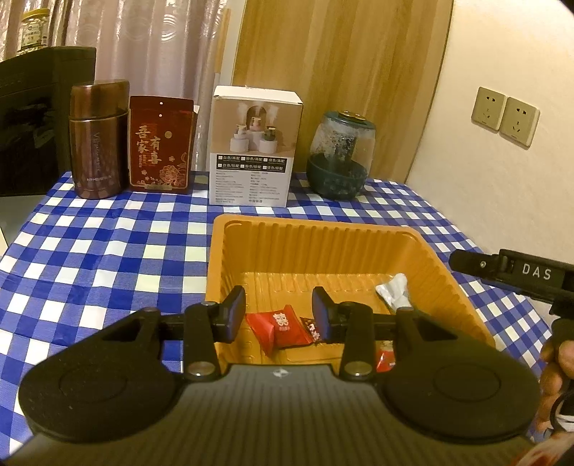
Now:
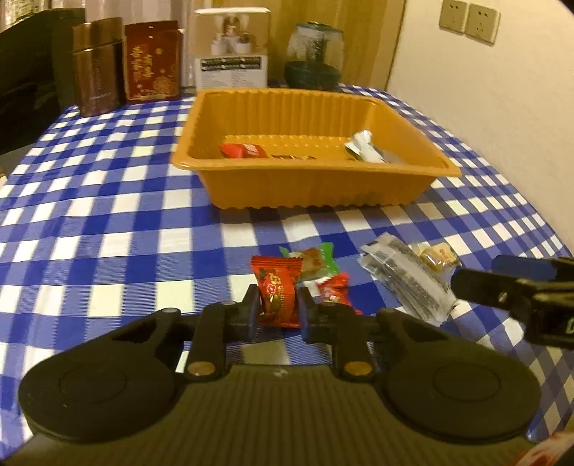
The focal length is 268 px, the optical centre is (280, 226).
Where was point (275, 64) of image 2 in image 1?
[298, 158]
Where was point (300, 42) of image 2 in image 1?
[330, 138]
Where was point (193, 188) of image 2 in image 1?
hidden
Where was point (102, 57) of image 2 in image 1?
[104, 131]
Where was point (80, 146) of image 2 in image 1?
[74, 251]
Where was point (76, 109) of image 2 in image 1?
[72, 180]
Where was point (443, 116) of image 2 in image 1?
[466, 221]
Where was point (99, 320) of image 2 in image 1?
out of view
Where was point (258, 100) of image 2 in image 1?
[286, 235]
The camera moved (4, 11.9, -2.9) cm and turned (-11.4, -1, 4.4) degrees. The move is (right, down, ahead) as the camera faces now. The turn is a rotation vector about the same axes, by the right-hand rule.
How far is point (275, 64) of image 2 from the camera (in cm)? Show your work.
Same point in image 1: (298, 158)
Lens distortion: too large to triangulate
Depth by eye ≈ 55.3 cm
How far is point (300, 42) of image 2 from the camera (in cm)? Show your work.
Same point in image 1: (330, 138)
Lens distortion: too large to triangulate
Depth by eye ≈ 44.8 cm
